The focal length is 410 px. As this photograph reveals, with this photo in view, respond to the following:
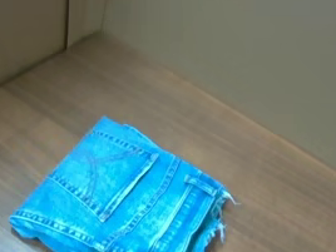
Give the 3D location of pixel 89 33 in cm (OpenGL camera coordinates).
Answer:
(-16.7, 19.9, -87.2)

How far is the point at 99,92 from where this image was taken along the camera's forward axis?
2.501ft

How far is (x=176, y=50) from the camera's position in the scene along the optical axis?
81.5 centimetres

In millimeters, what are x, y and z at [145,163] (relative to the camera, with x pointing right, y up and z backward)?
(-32, -56, -611)

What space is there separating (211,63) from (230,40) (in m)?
0.067

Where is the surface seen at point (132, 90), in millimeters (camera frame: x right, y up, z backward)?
(-68, 68, -785)

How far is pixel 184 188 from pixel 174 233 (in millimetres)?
76

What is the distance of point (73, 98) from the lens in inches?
28.95

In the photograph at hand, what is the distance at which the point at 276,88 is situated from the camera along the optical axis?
735 mm

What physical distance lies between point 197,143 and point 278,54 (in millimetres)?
209

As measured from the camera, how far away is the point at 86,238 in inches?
19.67

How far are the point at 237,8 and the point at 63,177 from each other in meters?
0.398

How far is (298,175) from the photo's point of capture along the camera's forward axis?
72.8 cm

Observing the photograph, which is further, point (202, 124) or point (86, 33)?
point (86, 33)

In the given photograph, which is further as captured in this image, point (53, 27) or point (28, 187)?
point (53, 27)

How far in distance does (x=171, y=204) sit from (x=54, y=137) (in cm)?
23.3

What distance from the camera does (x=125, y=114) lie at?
73.6 cm

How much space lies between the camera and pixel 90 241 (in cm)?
49.9

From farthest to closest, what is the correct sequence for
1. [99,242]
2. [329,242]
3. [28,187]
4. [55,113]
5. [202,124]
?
[202,124] > [55,113] > [329,242] > [28,187] > [99,242]

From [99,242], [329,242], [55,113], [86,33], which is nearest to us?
[99,242]

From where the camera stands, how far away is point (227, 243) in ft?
1.973

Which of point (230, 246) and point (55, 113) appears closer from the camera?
point (230, 246)

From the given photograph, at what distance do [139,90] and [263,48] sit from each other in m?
0.247
